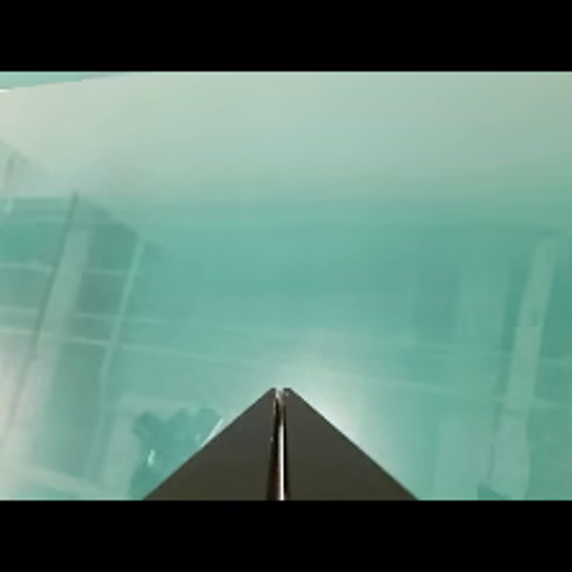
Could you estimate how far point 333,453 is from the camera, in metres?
0.121
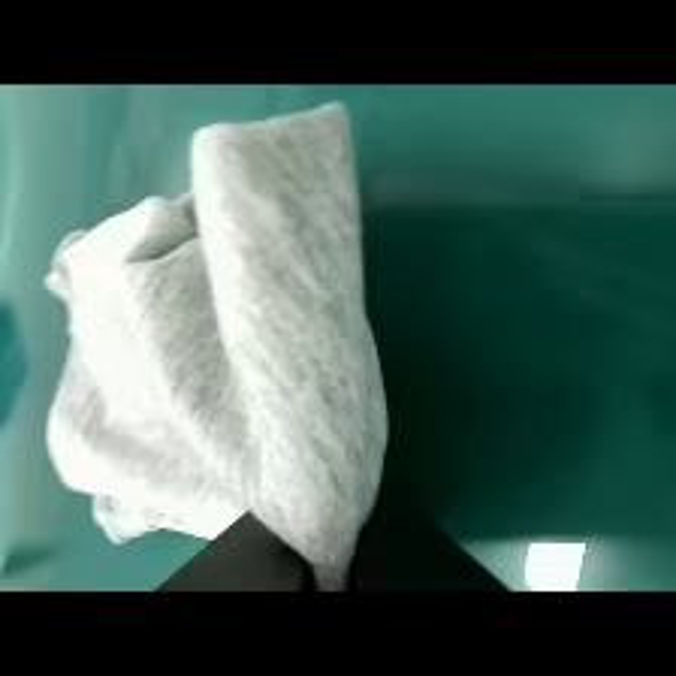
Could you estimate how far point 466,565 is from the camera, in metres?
0.110
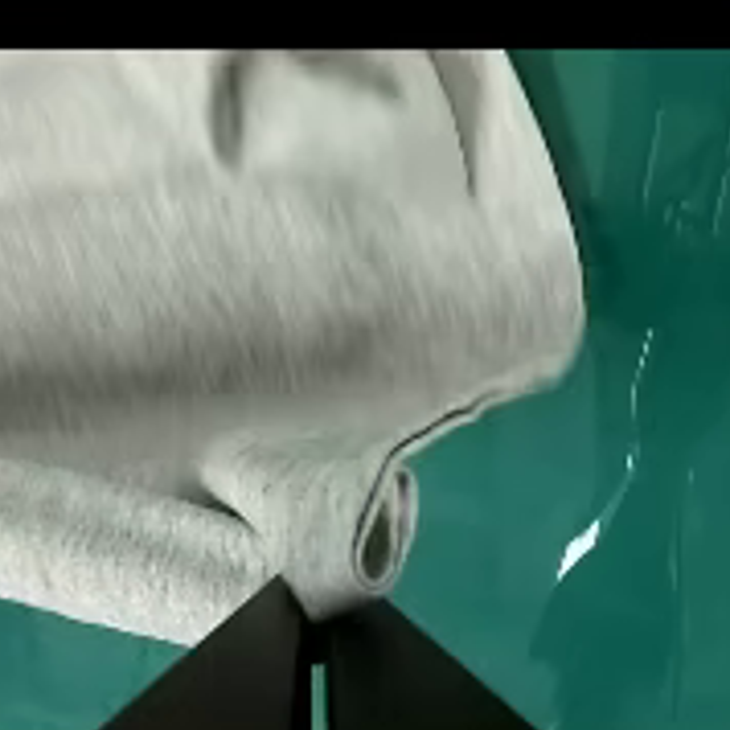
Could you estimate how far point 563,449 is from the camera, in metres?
0.273
